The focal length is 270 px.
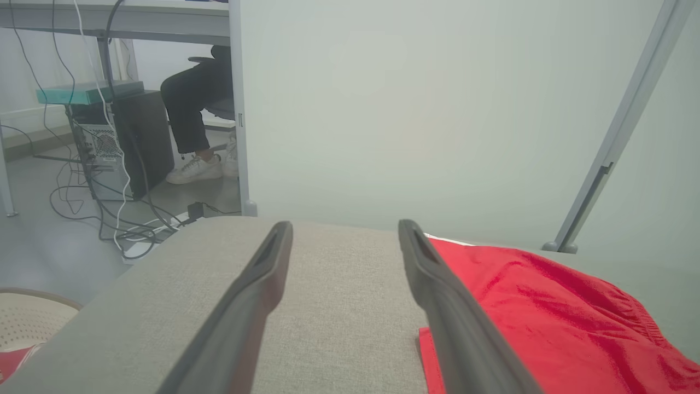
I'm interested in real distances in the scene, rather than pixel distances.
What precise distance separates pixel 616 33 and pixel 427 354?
857mm

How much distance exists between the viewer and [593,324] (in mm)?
316

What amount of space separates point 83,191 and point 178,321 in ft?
5.255

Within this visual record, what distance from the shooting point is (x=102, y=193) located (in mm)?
1233

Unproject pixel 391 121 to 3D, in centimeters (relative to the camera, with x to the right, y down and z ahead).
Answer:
(10.9, -23.6, 72.8)

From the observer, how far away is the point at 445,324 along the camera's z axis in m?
0.065

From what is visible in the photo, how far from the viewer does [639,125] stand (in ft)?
2.237

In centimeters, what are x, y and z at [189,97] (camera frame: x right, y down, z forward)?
(-82.9, -56.9, 134.7)

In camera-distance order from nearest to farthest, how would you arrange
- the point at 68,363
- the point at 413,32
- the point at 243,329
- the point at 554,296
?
1. the point at 243,329
2. the point at 68,363
3. the point at 554,296
4. the point at 413,32

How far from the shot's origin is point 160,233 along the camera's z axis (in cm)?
108.7

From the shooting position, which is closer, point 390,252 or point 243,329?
point 243,329

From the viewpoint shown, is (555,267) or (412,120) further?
(412,120)

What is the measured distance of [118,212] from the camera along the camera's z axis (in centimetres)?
108.9

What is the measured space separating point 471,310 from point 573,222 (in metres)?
1.005

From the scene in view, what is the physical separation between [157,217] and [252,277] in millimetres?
1411

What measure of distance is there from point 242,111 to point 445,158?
58.4 centimetres

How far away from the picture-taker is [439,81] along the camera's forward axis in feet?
2.221

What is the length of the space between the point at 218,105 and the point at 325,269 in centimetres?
141.8

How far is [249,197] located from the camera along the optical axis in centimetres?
87.2

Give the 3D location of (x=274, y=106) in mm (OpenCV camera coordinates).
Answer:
(-213, -283, 737)

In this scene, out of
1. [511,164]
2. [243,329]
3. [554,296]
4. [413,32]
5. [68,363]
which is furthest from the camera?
[511,164]

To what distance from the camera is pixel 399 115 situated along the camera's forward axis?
720 mm

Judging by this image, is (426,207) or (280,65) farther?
(426,207)
